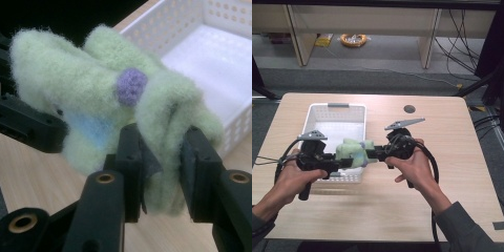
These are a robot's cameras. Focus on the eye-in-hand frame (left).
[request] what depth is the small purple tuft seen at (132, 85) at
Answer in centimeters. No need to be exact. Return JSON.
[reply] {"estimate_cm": 8}
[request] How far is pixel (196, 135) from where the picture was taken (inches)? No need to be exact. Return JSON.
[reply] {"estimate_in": 3}
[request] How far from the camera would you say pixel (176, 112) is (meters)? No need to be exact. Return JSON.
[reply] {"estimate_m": 0.08}
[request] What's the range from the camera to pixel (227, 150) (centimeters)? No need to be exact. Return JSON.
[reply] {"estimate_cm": 25}
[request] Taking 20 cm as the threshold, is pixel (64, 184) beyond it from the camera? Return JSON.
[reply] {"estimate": true}
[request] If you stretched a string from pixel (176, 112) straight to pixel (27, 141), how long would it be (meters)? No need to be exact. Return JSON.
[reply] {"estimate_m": 0.09}
